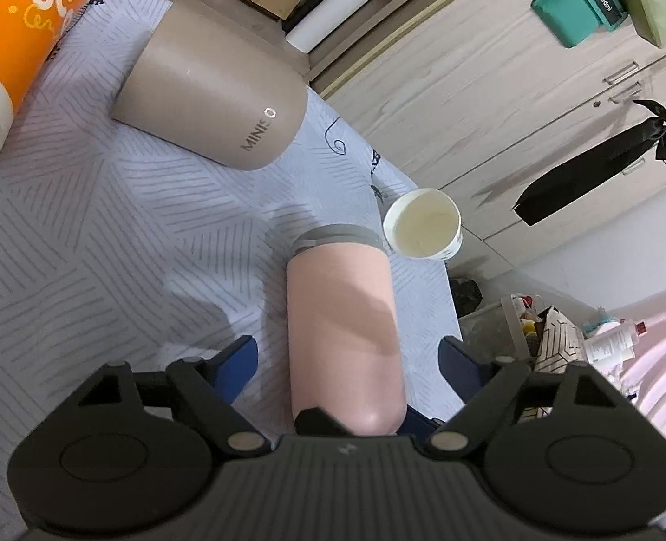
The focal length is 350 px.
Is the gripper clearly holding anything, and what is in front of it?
A pink cylindrical object is between the gripper's spread fingers, but it isn't clear that it is being held.
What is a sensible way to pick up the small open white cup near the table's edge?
Grip it gently by its sides.
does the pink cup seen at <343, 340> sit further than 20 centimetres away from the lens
no
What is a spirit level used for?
It is used to check whether a surface is perfectly horizontal or vertical.
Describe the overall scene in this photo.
A gripper reaches over a table covered with a pale, line-patterned cloth, where several cup-like objects rest. Beyond the table are light wood-grain cabinets with metal handles. Assorted household items are gathered in the background on the right.
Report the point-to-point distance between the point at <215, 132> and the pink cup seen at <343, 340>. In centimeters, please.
12.8 centimetres
